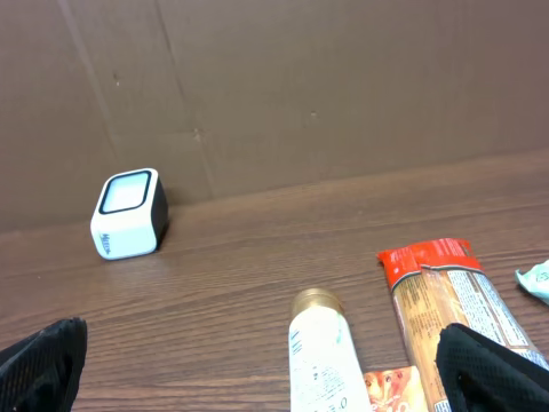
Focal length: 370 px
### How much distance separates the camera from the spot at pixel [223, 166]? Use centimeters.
About 62.6 cm.

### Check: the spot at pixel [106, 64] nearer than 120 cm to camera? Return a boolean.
True

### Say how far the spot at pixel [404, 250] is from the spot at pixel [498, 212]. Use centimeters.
Roughly 16.9 cm.

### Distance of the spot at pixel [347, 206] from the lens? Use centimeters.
Roughly 53.6 cm.

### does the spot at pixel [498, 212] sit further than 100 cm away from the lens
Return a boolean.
False

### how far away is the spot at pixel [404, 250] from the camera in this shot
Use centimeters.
About 36.7 cm.

